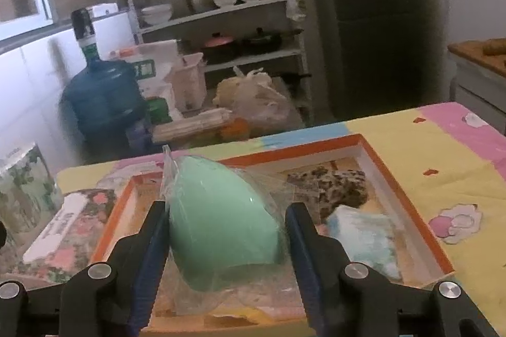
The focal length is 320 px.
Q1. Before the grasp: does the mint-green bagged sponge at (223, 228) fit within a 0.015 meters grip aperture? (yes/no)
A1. No.

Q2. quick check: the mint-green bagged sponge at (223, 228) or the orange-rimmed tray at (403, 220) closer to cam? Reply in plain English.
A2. The mint-green bagged sponge is closer.

